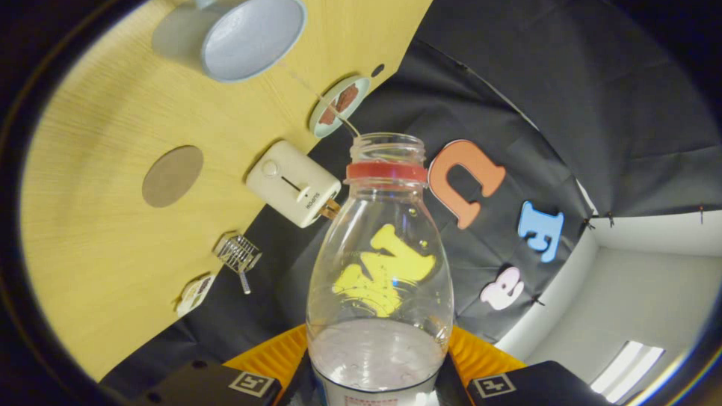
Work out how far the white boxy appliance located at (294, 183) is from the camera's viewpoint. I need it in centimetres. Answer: Depth: 44.2 centimetres.
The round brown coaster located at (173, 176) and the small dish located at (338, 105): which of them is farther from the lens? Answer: The farther one is the small dish.
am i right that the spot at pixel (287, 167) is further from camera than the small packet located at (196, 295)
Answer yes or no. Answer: No
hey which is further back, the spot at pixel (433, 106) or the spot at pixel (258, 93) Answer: The farther one is the spot at pixel (433, 106).
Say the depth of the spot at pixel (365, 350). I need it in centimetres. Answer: It's roughly 7.2 centimetres from the lens.
